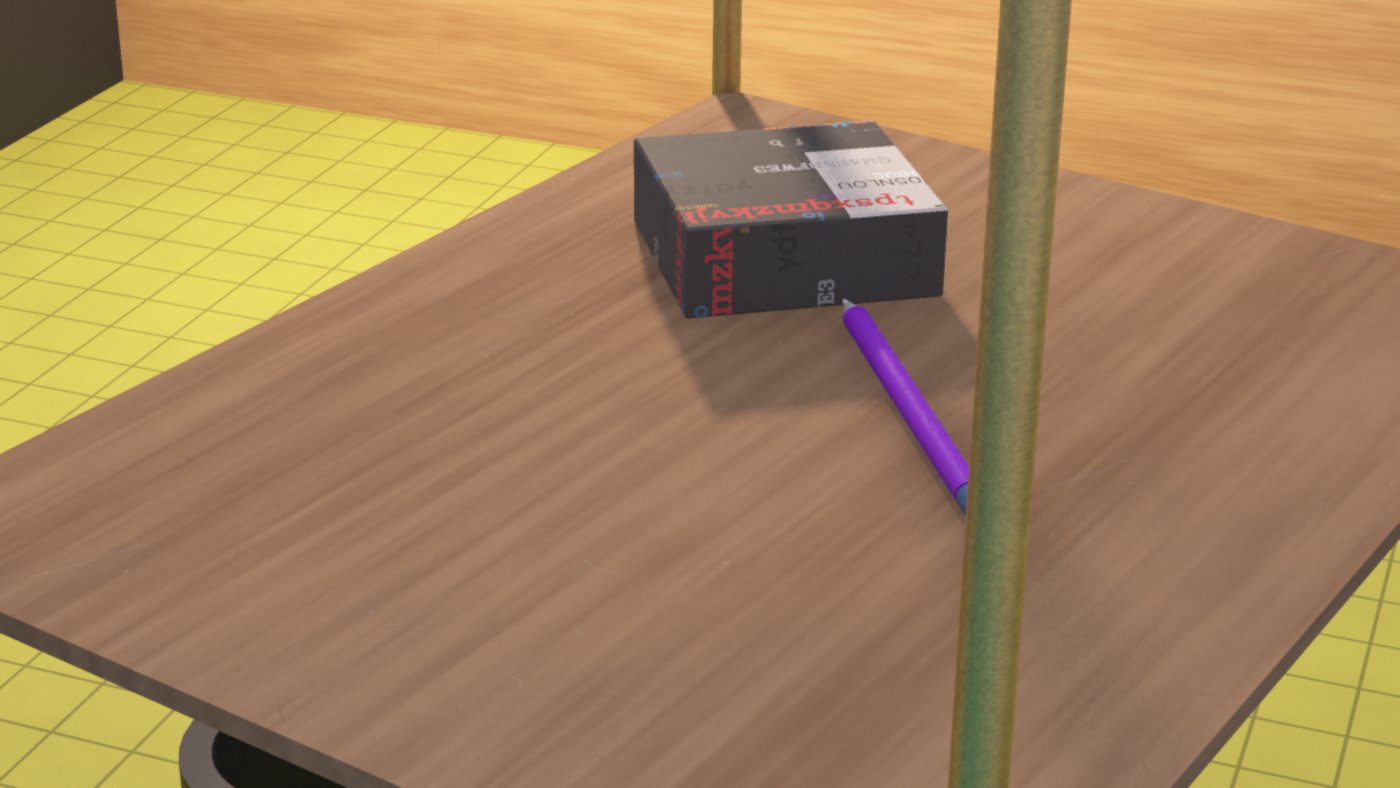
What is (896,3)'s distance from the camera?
1480 millimetres

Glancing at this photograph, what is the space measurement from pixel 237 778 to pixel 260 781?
0.01 meters

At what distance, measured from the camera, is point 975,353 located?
693 mm

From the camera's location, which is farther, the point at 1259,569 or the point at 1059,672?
the point at 1259,569

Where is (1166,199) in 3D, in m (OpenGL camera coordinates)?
(0.149, 0.062, -0.795)

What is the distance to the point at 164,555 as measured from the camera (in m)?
0.59

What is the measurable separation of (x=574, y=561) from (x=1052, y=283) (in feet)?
0.69

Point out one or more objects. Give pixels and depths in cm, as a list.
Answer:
- pen (909,402): 65.0 cm

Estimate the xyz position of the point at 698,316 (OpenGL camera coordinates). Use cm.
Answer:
(0.0, 2.2, -71.1)

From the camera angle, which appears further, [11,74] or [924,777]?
[11,74]

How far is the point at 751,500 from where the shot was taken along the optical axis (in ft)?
2.02

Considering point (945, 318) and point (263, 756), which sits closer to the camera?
point (945, 318)

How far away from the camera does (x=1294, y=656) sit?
56.3cm

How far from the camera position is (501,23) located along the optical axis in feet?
5.18

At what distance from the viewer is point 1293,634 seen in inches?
22.19

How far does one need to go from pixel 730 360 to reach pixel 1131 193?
0.592 feet

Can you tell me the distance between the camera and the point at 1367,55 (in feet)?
4.57
